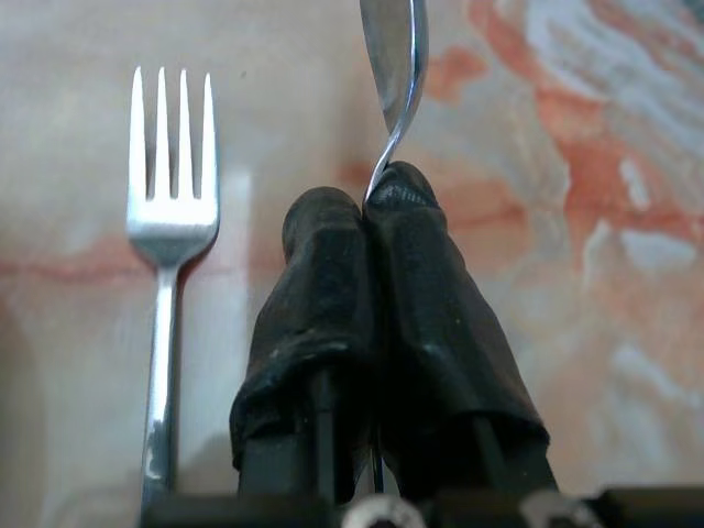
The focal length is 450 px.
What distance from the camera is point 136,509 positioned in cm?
8.7

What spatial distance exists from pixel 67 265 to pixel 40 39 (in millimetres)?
83

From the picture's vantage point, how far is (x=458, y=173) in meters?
0.154

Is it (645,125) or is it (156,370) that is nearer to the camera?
(156,370)

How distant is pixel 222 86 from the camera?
0.479 feet

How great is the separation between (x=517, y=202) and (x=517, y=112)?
0.048 m

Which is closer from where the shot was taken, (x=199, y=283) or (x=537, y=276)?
(x=199, y=283)

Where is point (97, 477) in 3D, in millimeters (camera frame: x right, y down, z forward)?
(-49, 44, 88)

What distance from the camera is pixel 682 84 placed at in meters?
0.232

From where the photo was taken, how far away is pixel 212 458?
3.70 inches

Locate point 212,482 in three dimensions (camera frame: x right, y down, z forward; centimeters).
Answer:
(-2.7, 4.7, 9.2)

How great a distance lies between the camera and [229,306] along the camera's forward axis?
0.110 metres

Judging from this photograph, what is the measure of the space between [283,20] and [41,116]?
0.093 m

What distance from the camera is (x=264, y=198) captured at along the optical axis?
5.03 inches

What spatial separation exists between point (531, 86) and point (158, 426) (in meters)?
0.192

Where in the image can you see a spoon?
(394, 66)

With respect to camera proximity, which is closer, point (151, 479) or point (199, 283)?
point (151, 479)

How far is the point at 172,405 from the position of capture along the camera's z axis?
0.312 ft
